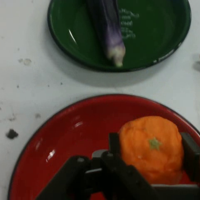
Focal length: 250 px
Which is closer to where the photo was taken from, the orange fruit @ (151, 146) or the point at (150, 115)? The orange fruit @ (151, 146).
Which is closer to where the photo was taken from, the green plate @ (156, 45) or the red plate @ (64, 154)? The red plate.
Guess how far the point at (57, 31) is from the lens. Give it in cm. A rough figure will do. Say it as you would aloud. Thirty-nine centimetres.
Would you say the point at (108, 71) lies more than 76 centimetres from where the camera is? Nope.
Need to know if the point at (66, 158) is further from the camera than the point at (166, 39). Nope.
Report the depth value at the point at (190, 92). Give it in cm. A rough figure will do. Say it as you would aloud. Thirty-six centimetres.
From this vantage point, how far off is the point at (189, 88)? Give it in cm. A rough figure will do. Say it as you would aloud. Thirty-seven centimetres.
